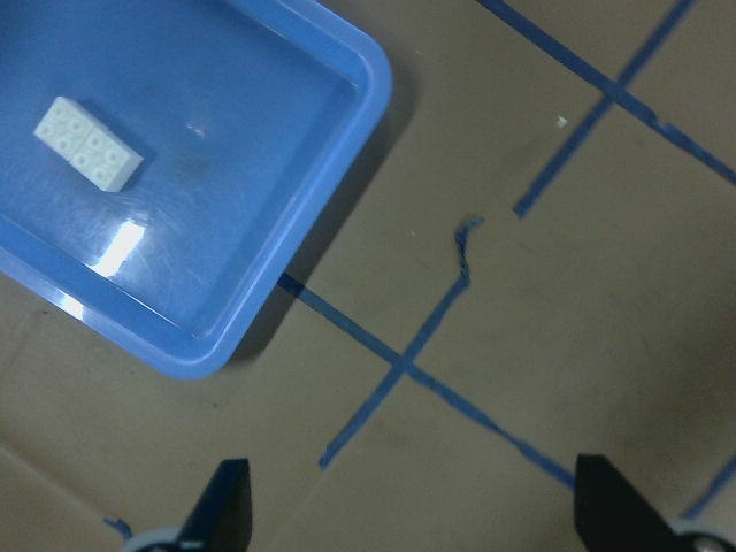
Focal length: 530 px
The blue tray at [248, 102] — how much sideways and how much up or down to line up, in inches? left 3.9 and up 6.3
How far does the hand have to reach forward to get level with the blue tray, in inches? Leave out the unit. 9.2
